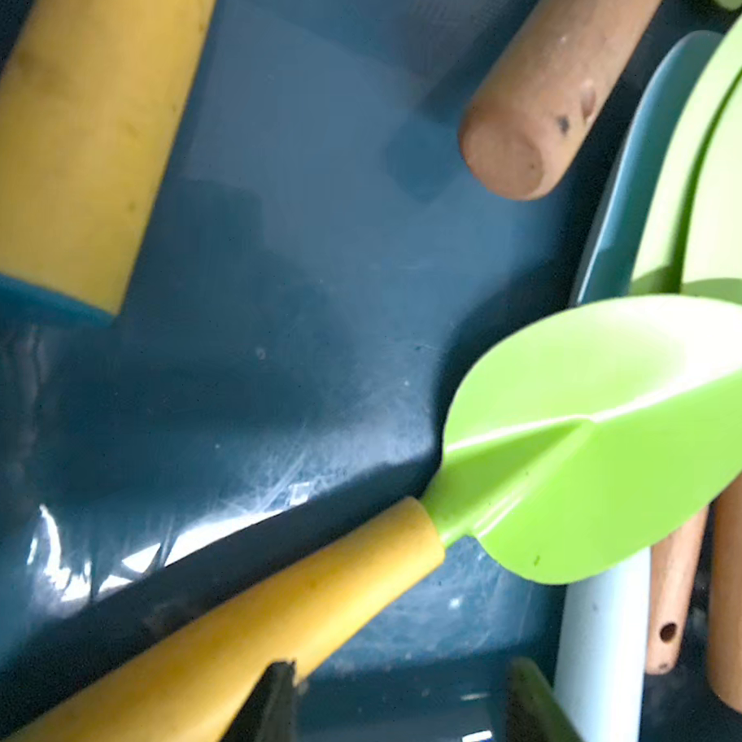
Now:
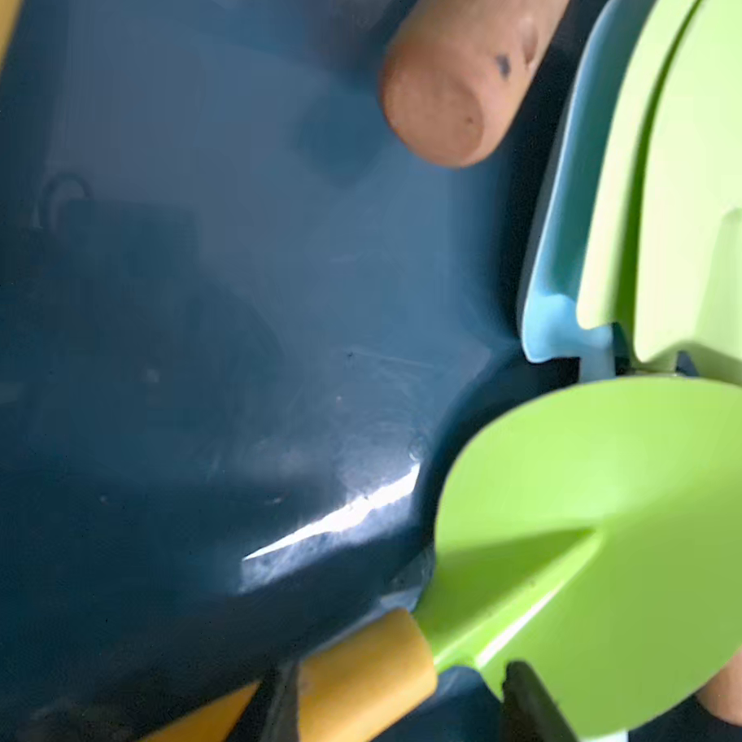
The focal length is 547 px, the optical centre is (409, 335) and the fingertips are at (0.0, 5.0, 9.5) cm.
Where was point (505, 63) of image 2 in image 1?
[565, 121]
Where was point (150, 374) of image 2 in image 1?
[258, 351]
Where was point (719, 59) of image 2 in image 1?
out of view
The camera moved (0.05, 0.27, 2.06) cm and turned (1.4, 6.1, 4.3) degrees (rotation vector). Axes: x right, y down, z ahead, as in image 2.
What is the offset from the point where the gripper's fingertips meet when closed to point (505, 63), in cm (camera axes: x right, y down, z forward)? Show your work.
Match in image 1: (565, 121)
Lens distortion: small
Without the rotation = (565, 121) rotated by (-1.4, -6.1, -4.3) degrees = (487, 132)
Parallax in y = 132 - 63 = 69 px
Pixels from centre = 132 - 335 = -203 px
Depth = (focal length · move down - pixels from centre · move ahead) / parallax = (547 · 0.27 - (-203) · 2.06) / 69 = (147.69 - (-418.18)) / 69 = 565.87 / 69 = 8.2 cm
Right of the camera ≈ 1.4 cm
Down from the camera ≈ -3.8 cm
From the fingertips = (right, down, depth) - fingertips = (1.4, -3.8, 8.2) - (0.0, 5.0, 9.5) = (1.4, -8.8, -1.3) cm
Is that point where the fingertips would close? no
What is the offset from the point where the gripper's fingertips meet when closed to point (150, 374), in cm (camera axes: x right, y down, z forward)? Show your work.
Match in image 1: (258, 351)
Lens distortion: small
Without the rotation = (258, 351) rotated by (-1.4, -6.1, -4.3) degrees = (195, 379)
Parallax in x = 195 - 150 = 45 px
Pixels from centre = 195 - 409 = -214 px
Depth = (focal length · move right - pixels from centre · move ahead) / parallax = (547 · 0.05 - (-214) · 2.06) / 45 = (27.35 - (-440.84)) / 45 = 468.19 / 45 = 10.4 cm
Right of the camera = (x - centre x) · depth / focal length = (150 - 409) · 10.4 / 547 = -4.9 cm
Down from the camera = (y - centre y) · depth / focal length = (374 - 335) · 10.4 / 547 = 0.7 cm
From the fingertips = (right, down, depth) - fingertips = (-4.9, 0.7, 10.4) - (0.0, 5.0, 9.5) = (-4.9, -4.3, 0.9) cm
Is that point where the fingertips would close? no
